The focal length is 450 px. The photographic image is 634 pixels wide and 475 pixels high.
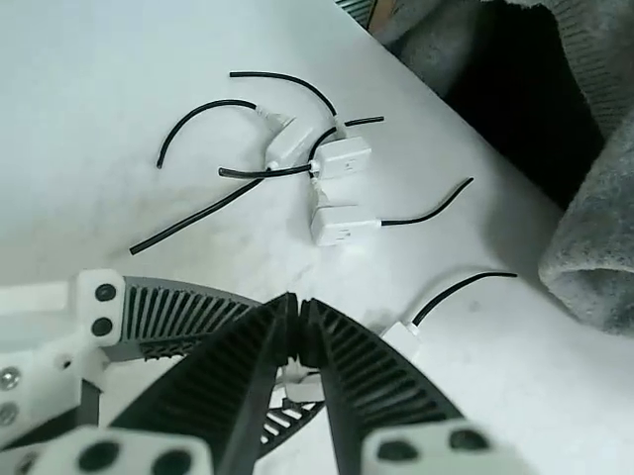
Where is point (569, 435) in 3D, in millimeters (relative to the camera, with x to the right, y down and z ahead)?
(195, 154, 341)

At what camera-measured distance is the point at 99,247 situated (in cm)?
33.5

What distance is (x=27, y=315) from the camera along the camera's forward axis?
0.130 m

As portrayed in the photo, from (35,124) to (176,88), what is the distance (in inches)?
4.82

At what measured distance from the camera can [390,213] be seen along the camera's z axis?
0.406 m

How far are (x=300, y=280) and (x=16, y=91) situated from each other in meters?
0.290

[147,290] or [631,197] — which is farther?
[631,197]

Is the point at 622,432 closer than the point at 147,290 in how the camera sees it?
No

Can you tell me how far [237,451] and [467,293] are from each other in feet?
1.085

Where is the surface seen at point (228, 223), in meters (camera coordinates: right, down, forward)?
(-0.068, -0.007, 0.366)

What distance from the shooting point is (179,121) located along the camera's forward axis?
40.1 cm

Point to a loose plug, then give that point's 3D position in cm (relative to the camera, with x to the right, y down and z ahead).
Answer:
(286, 144), at (-2.2, -7.6, 39.0)

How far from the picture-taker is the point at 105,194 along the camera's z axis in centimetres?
35.6

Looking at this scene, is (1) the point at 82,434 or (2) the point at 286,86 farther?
(2) the point at 286,86

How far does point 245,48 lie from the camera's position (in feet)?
1.531

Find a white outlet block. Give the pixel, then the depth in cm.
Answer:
[401, 335], 34.7 cm

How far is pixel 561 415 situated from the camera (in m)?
0.347

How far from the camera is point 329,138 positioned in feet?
1.420

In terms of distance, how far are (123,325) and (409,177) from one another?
33.6 cm
